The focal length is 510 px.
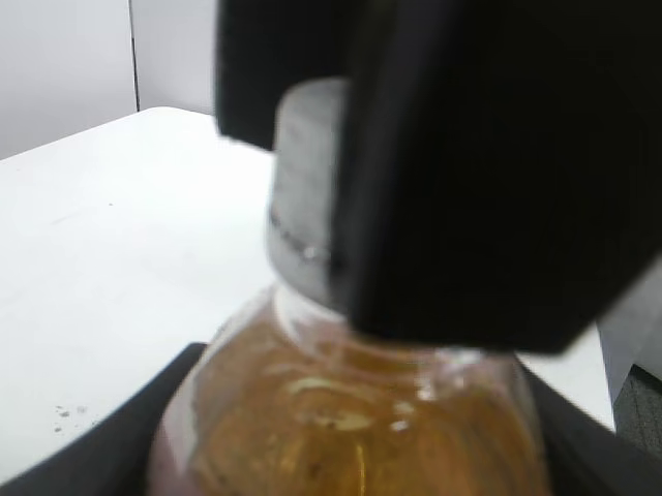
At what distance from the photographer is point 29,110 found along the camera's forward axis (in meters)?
0.58

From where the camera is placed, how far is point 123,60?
677 mm

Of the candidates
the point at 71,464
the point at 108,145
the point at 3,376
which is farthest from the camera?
the point at 108,145

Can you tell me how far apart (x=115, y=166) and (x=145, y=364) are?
0.28 m

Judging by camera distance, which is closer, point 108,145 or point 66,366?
point 66,366

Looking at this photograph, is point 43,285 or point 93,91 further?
point 93,91

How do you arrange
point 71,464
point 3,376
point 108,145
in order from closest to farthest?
point 71,464 → point 3,376 → point 108,145

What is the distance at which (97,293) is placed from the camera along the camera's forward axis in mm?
330

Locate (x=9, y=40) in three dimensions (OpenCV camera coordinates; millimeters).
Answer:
(-336, -199, 535)

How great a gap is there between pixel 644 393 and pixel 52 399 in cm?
112.9

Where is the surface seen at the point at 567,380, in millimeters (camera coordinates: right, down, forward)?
(140, 89, 305)

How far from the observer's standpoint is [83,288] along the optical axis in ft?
1.09

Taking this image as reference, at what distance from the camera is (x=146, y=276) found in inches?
13.84

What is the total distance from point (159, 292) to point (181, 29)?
0.44 m

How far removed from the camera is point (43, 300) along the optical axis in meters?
0.32

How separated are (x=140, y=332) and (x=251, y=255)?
10.8cm

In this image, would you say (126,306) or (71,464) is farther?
(126,306)

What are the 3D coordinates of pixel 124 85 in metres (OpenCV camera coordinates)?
(-0.278, -0.197, 0.690)

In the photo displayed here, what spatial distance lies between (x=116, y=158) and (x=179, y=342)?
28.8cm

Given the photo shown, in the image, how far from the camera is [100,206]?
16.93 inches

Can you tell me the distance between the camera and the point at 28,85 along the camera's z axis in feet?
1.87

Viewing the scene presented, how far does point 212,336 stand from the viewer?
1.010 feet

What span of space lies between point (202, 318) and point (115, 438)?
9.96 inches
